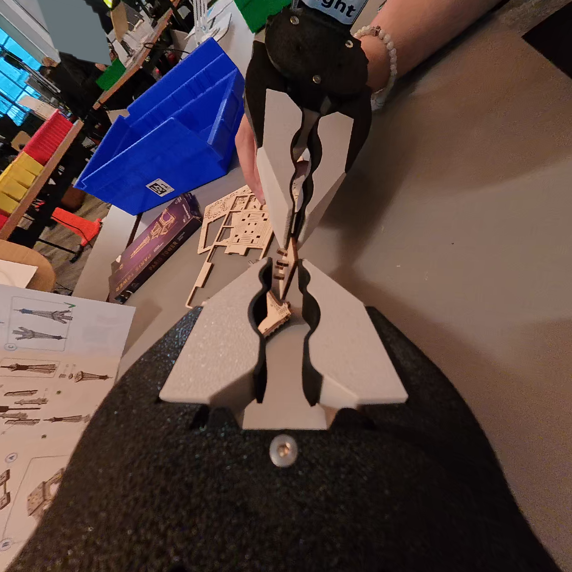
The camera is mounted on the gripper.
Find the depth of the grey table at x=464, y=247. Approximately 6.7 inches.
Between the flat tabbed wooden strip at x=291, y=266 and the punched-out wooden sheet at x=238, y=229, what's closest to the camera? The flat tabbed wooden strip.
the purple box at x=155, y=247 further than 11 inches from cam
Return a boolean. True
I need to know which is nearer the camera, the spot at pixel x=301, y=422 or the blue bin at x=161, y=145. The spot at pixel x=301, y=422.
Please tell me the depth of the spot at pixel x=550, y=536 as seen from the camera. Approximately 4.1 inches.
